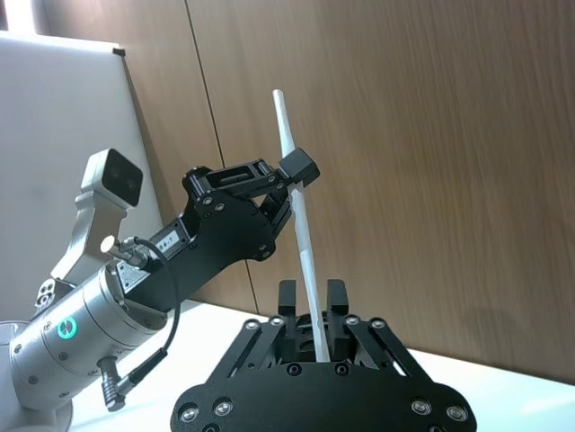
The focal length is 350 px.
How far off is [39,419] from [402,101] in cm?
40.6

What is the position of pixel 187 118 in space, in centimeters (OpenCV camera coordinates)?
(-20.0, -19.1, 69.0)

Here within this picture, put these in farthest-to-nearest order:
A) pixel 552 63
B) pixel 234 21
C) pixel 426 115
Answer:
pixel 234 21
pixel 426 115
pixel 552 63

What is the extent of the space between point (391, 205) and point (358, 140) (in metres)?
0.09

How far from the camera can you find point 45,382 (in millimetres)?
216

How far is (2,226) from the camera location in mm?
650

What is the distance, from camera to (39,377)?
8.45 inches

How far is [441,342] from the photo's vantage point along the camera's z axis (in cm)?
41.6

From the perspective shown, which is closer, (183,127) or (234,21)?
(234,21)

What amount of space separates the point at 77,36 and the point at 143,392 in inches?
38.61

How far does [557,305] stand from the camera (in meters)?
0.32

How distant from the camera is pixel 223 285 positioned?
29.87 inches

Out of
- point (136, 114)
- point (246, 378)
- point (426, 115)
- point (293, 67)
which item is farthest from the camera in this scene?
point (136, 114)

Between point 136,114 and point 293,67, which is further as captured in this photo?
point 136,114

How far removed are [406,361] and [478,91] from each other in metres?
0.29

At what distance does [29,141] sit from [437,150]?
737mm

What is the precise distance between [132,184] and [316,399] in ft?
0.84

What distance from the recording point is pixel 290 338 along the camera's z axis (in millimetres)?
143

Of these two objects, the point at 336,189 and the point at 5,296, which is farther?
the point at 5,296

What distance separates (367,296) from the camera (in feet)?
1.58

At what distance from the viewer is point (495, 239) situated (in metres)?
0.34

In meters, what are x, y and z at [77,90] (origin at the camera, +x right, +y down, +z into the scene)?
(-0.450, -0.267, 0.744)

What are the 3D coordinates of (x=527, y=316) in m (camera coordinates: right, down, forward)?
(0.232, 0.097, 0.340)
